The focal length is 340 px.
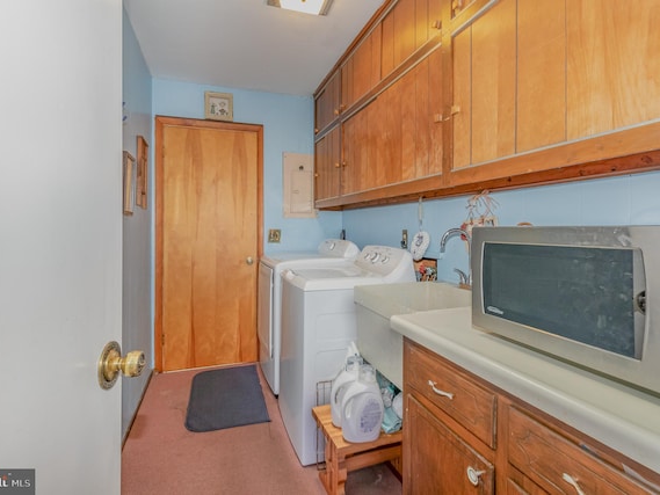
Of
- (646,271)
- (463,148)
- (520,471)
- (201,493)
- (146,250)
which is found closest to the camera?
(646,271)

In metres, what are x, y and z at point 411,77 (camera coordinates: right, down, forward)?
(0.38, -0.80, 1.58)

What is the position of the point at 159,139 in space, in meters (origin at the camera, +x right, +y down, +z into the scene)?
(-1.42, -0.90, 2.79)

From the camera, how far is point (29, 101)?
0.40 m

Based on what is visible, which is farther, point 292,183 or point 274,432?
point 292,183

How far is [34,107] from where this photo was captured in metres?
0.41

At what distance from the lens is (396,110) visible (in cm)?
172

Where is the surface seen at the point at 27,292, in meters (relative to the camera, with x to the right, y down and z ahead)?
(-0.36, 0.05, 0.40)

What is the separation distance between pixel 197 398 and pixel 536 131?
258 centimetres

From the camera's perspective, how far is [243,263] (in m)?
3.05

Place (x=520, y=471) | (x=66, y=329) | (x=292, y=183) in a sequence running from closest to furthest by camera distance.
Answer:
(x=66, y=329) → (x=520, y=471) → (x=292, y=183)

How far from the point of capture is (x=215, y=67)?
8.54 ft

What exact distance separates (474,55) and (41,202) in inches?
52.6

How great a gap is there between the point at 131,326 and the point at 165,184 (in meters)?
1.25

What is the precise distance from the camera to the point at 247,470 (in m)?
1.74

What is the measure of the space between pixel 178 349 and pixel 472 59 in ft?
9.60

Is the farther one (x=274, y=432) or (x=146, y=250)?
(x=146, y=250)

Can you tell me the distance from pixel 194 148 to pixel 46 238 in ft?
8.95

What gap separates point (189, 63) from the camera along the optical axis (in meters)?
2.53

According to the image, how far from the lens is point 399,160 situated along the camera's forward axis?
170 centimetres

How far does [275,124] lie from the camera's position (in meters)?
3.12

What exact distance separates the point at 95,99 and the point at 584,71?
1.10 m

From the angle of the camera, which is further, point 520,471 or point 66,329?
point 520,471
